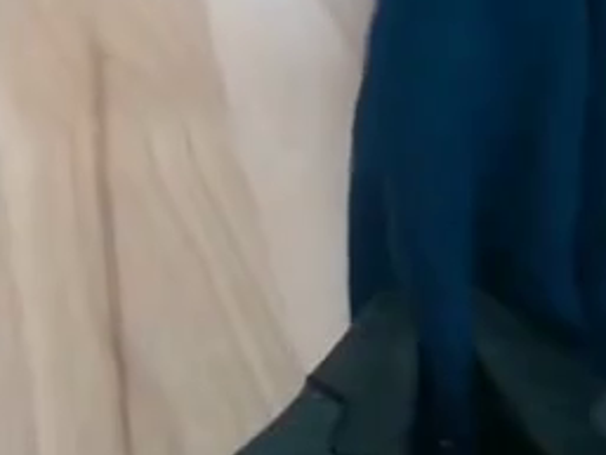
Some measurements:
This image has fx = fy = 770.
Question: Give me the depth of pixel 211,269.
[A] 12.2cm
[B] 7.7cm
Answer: A

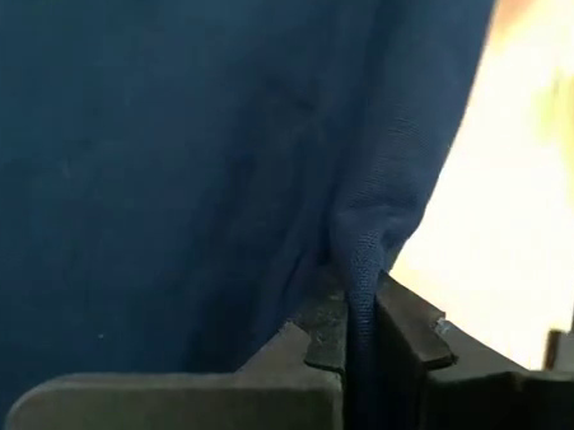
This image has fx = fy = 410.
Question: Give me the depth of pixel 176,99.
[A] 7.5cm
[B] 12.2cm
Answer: B

